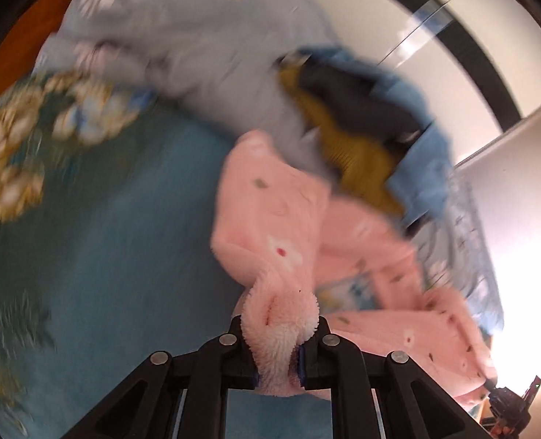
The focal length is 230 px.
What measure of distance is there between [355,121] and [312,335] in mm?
319

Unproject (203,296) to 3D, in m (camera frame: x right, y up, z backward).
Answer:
(-0.078, -0.087, -0.240)

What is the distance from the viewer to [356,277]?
1.120 feet

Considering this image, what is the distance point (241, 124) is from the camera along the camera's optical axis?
0.311 meters

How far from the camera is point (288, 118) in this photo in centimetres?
35.1

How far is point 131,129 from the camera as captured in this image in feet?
0.925

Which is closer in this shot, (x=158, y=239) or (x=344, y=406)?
(x=344, y=406)

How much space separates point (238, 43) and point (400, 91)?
424 millimetres

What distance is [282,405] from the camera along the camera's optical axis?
0.706 ft

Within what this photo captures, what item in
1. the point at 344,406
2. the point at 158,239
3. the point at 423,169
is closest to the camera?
the point at 344,406

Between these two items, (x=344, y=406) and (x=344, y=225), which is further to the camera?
(x=344, y=225)

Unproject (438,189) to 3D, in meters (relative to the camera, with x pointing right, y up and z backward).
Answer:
(0.332, 0.066, -0.355)

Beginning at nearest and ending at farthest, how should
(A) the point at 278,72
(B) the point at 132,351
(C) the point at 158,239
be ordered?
(B) the point at 132,351 < (C) the point at 158,239 < (A) the point at 278,72

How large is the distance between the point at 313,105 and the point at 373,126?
0.353ft

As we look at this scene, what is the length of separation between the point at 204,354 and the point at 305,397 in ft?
0.867

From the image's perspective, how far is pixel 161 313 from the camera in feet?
0.692

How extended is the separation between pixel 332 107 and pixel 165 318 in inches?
14.49

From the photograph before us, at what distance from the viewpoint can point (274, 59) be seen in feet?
1.620

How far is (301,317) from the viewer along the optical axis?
82 mm

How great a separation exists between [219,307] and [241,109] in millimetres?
276

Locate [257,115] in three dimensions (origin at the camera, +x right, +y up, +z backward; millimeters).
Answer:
(-20, 160, -321)

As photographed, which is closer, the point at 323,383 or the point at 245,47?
the point at 323,383

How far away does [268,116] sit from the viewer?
33.0cm
